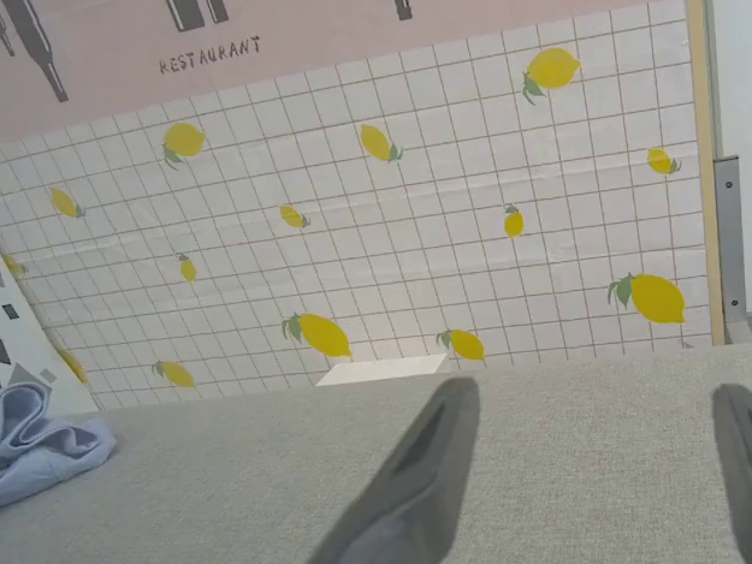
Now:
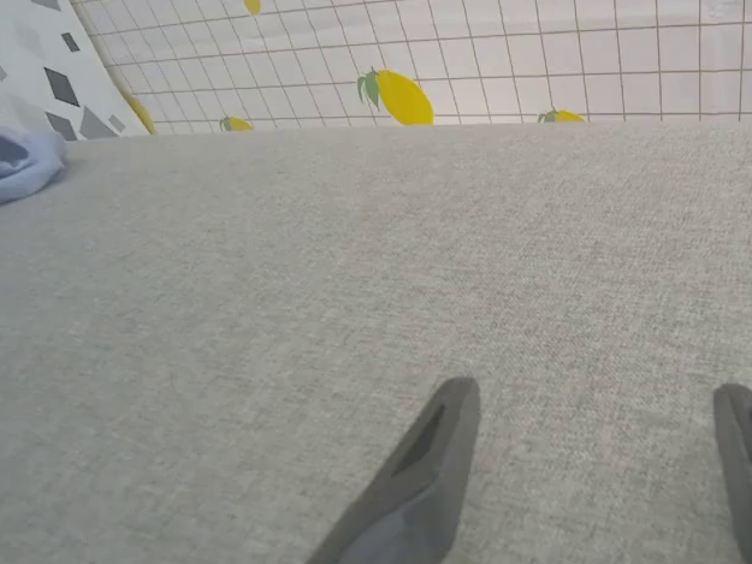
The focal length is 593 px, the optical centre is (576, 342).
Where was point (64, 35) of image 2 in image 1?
[5, 306]
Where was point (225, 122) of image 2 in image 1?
[157, 365]
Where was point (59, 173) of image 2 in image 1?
[116, 447]
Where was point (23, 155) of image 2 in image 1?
[93, 439]
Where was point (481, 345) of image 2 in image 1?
hidden
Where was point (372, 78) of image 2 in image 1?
[295, 320]
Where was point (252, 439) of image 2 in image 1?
out of view
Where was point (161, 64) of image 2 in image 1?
[99, 323]
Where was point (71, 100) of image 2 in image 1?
[3, 359]
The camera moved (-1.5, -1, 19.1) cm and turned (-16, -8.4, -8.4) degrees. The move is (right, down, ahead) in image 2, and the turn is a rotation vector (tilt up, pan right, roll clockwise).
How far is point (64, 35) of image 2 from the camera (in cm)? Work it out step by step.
In image 1: (5, 306)
Lens distortion: too large to triangulate
Depth by eye ≈ 97.5 cm
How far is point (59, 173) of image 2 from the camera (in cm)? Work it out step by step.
In image 1: (116, 447)
Lens distortion: too large to triangulate
Depth by eye ≈ 30.4 cm
